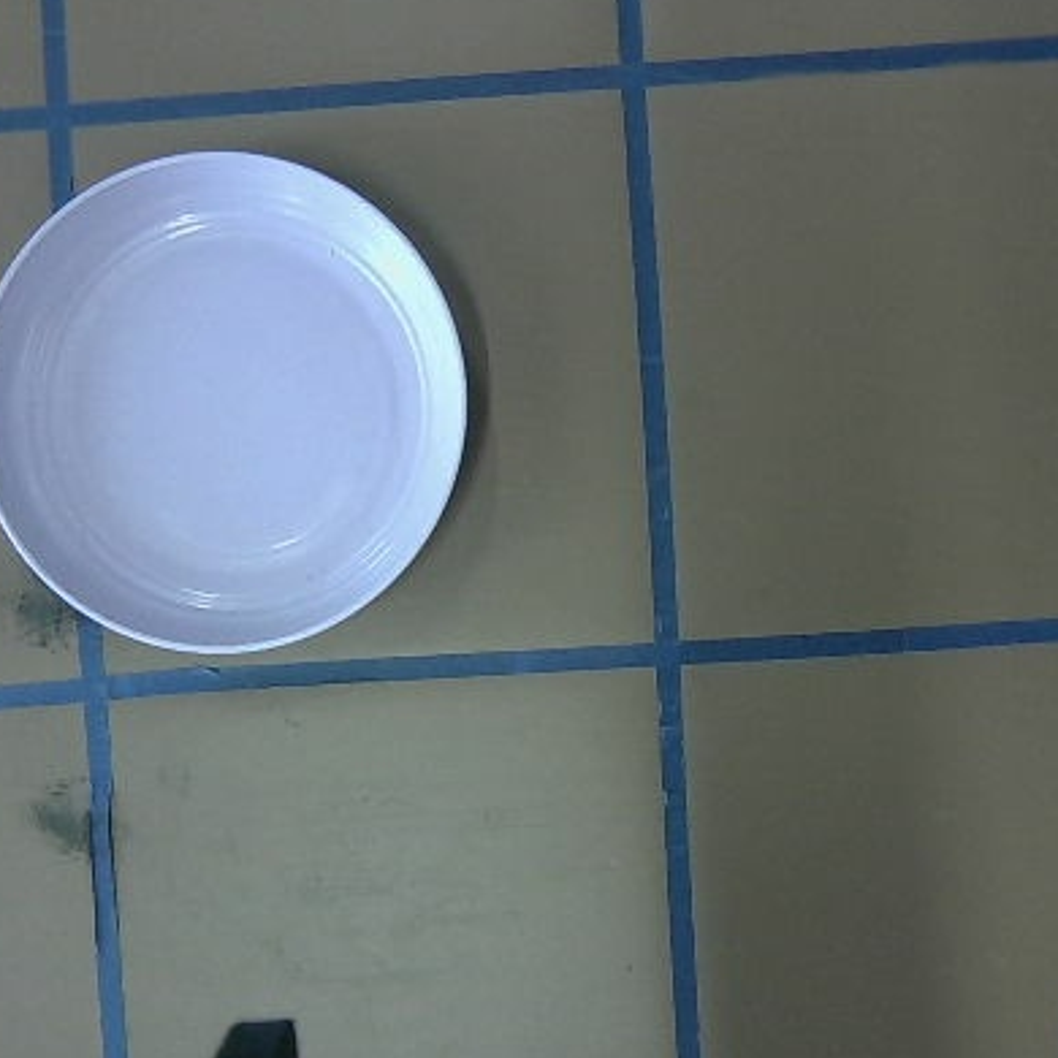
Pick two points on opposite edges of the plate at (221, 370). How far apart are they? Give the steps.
Physical span ≈ 20.0 cm
Opposite edges: (218, 153), (218, 652)
Apparent span = 652 − 153 = 499 px
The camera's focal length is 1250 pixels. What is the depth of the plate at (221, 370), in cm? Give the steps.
Depth = focal length × physical span / apparent span = 1250 × 20.0 / 499 = 50.1 cm
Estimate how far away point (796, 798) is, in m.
0.52
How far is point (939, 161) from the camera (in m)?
0.52
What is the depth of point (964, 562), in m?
0.52
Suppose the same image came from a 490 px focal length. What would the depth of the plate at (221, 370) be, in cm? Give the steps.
Depth = focal length × physical span / apparent span = 490 × 20.0 / 499 = 19.6 cm
